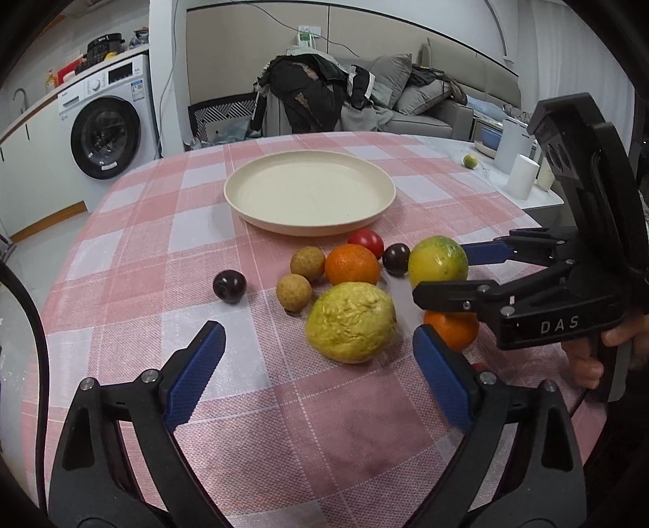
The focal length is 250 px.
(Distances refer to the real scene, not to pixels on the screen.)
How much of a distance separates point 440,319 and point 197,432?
0.565 feet

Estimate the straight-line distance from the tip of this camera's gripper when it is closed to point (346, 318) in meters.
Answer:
0.020

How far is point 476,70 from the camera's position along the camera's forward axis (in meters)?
1.875

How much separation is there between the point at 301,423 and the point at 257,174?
34.2 centimetres

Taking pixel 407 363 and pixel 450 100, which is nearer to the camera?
pixel 407 363

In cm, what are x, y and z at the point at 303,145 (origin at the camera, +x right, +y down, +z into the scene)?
(-3.4, -24.4, 51.9)

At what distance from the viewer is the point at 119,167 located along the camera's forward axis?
44.09 inches

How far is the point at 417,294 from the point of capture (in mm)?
142

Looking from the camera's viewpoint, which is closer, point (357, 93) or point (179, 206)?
point (179, 206)

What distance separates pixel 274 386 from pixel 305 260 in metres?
0.104

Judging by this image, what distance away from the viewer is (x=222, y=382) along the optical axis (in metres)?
0.152

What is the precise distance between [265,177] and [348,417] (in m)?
0.336

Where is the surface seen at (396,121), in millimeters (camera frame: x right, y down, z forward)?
(505, -870, 1400)

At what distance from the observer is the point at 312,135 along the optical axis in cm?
58.5

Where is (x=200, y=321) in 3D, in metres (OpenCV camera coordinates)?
(-0.100, 0.056, 0.189)

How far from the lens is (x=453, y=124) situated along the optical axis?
60.92 inches

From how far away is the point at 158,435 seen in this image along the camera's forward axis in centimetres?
4.2

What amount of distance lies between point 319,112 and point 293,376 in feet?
4.225

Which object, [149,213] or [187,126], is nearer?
[149,213]

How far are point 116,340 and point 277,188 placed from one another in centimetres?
28.1

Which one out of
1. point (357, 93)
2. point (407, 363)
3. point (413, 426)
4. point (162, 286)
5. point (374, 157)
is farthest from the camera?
point (357, 93)

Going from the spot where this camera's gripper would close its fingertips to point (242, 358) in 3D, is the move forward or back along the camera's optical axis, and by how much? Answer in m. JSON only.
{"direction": "forward", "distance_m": 0.038}

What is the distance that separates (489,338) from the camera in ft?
0.586

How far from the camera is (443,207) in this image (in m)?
0.342

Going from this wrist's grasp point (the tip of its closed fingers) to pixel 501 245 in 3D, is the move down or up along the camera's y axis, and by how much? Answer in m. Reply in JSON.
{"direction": "up", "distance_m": 0.041}

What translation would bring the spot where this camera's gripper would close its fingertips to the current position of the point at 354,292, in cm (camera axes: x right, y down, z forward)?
(2.2, -1.2, 2.2)

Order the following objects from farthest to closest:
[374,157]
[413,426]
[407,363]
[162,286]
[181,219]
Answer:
[374,157], [181,219], [162,286], [407,363], [413,426]
